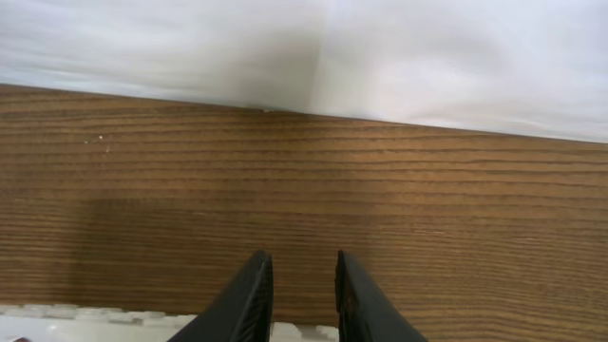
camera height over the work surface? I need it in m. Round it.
approximately 0.20 m
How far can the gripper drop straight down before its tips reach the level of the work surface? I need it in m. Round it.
approximately 0.10 m
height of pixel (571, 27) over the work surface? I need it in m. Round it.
approximately 0.09 m
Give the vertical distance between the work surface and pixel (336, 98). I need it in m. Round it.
approximately 0.02 m
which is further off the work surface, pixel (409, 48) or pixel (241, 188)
pixel (409, 48)
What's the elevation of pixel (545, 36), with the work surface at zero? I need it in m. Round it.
approximately 0.09 m
